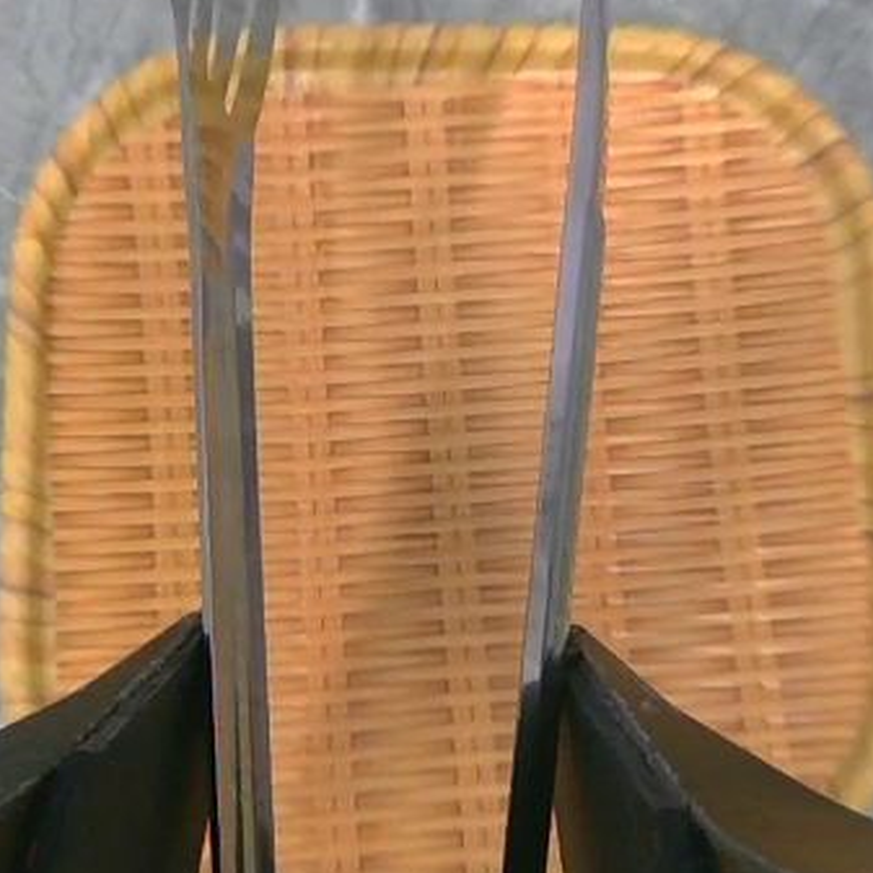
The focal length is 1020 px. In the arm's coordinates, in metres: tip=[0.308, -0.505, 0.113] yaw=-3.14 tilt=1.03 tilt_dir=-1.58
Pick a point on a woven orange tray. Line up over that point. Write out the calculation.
Woven orange tray: at (744, 527)
Going straight down, the gripper lands at: (398, 652)
Offset right in the picture ≈ 0.078 m
Offset up in the picture ≈ 0.029 m
Picture right, in the arm's axes = (cos(yaw), sin(yaw)) = (cos(-3.14), sin(-3.14)) = (-1.000, -0.002)
Picture up, in the arm's axes = (-sin(yaw), cos(yaw)) = (0.002, -1.000)
Move = offset right × picture right + offset up × picture up = 0.078 × (-1.000, -0.002) + 0.029 × (0.002, -1.000) = (-0.078, -0.029) m
New position = tip + move = (0.308, -0.505) + (-0.078, -0.029) = (0.230, -0.534) m
Distance to move = √((-0.078)² + (-0.029)²) = 0.083 m
Lined up already (within 0.02 m)? 0.083 ≥ 0.02, so no
